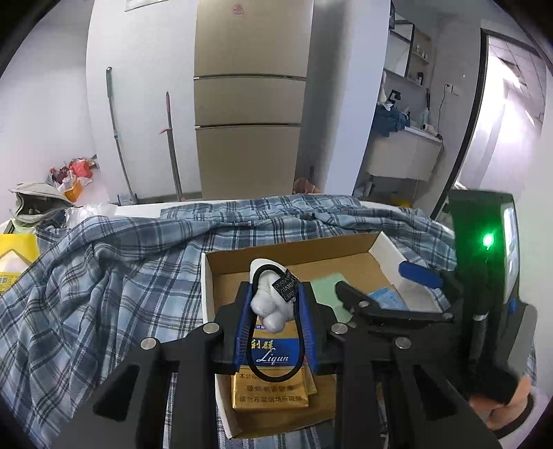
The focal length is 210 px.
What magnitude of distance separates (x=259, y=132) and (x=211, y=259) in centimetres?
90.3

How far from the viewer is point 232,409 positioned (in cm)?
11.7

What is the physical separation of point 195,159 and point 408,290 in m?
1.546

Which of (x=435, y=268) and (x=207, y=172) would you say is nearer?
(x=435, y=268)

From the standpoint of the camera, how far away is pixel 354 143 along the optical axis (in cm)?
118.0

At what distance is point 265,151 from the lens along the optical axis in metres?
1.036

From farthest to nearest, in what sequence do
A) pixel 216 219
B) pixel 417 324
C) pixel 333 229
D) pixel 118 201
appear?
pixel 118 201, pixel 333 229, pixel 216 219, pixel 417 324

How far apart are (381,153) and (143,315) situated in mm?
1497

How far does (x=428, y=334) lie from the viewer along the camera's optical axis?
83 millimetres

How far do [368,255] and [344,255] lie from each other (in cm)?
4.2

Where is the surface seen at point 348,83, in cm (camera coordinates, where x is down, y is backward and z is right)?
(-82.4, -90.4, 39.4)

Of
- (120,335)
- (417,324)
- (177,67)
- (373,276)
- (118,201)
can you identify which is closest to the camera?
(417,324)

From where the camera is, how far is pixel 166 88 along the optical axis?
1033mm

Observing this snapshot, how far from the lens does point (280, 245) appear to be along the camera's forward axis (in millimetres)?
241

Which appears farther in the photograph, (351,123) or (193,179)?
(193,179)

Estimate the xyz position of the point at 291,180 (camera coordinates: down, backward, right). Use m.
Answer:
(-0.301, -1.190, 0.084)

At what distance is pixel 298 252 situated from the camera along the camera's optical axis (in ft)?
0.843

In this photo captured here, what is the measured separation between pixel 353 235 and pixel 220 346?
235 mm

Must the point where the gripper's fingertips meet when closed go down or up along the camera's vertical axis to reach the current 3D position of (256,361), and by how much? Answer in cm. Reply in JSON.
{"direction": "down", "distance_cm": 5.9}

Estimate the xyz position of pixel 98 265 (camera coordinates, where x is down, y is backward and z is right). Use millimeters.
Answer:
(39, -190, -218)

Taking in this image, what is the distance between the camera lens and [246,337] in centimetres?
7.8

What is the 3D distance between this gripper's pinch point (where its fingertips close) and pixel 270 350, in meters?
0.057

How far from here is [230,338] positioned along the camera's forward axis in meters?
0.073

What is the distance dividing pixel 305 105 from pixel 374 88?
1.758 ft

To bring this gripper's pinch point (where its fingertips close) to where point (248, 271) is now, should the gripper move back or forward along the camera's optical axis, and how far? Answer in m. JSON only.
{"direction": "forward", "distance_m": 0.122}

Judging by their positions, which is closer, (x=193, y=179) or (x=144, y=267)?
(x=144, y=267)

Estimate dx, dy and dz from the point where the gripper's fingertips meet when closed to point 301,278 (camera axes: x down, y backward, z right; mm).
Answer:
(20, -125, 31)
